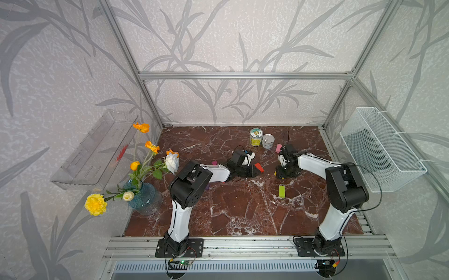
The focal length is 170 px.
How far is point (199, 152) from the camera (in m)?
1.093
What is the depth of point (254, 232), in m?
0.796
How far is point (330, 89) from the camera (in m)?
1.059
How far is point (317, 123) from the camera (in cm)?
126.7
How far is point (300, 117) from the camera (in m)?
1.235
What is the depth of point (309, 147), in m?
1.115
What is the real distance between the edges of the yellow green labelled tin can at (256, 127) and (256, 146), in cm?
12.6
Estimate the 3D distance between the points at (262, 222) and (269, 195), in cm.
14.2
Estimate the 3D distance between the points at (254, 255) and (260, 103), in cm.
84.3
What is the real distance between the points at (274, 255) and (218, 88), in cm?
91.3
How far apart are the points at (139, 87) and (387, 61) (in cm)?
125.5
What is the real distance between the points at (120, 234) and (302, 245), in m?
0.851
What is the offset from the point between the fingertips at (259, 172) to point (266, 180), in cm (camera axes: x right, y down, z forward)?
4.2, 4.4, 2.0
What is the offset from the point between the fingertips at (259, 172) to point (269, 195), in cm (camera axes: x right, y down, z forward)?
4.8, 11.4, -3.9
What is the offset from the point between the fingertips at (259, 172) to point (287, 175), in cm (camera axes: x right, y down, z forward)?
12.7, -0.2, -7.9
